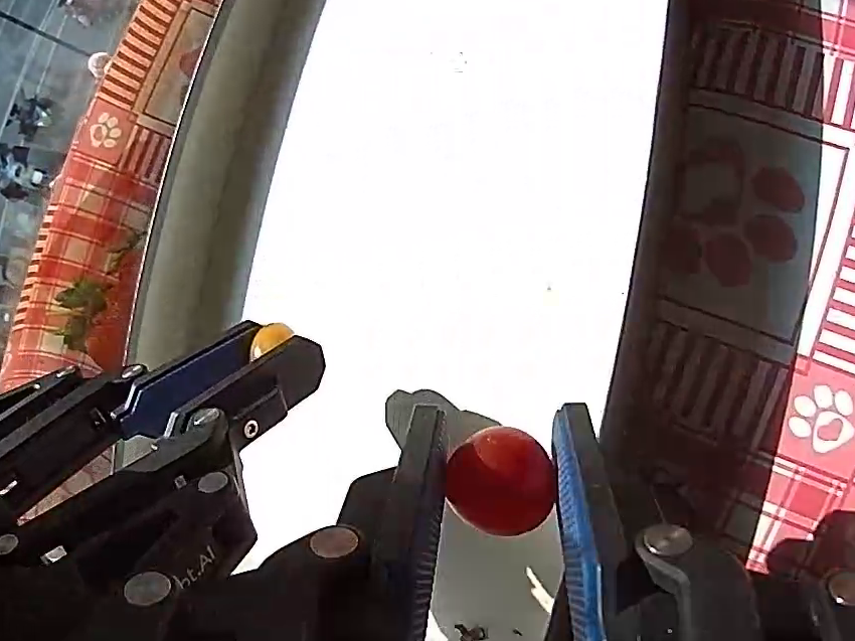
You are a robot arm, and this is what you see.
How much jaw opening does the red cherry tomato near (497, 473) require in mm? About 22 mm, judging by the image.
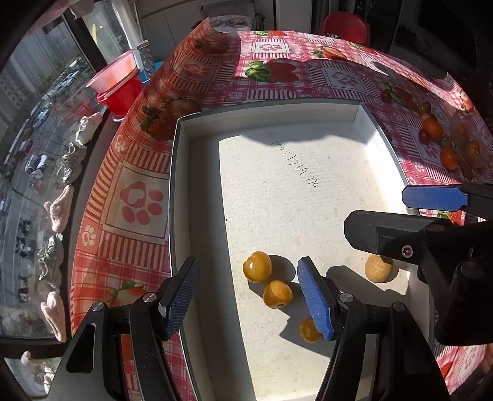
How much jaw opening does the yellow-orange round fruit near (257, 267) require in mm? About 21 mm, judging by the image.
